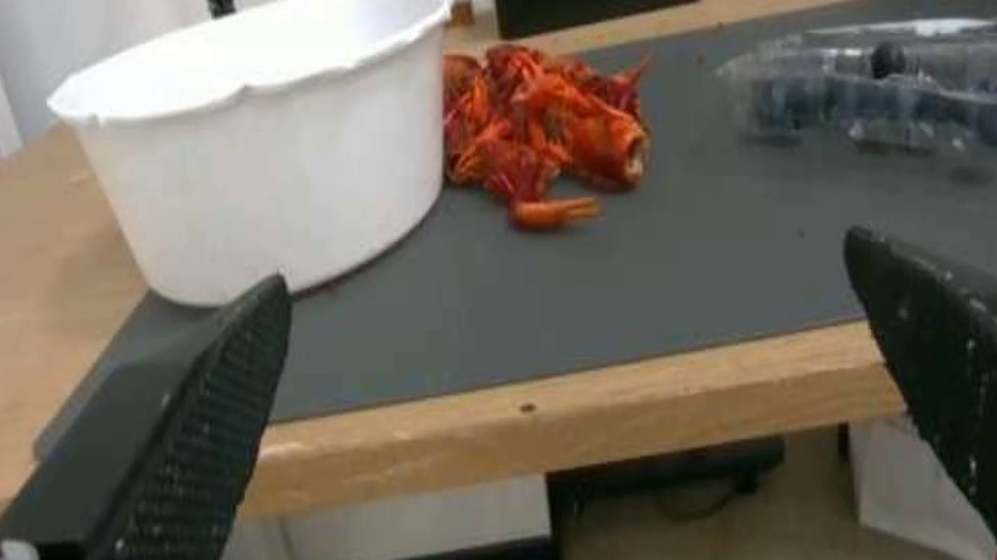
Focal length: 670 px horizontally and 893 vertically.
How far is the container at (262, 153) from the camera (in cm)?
34.1
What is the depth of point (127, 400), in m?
0.082
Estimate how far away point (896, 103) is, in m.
0.361
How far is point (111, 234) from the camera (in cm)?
46.8
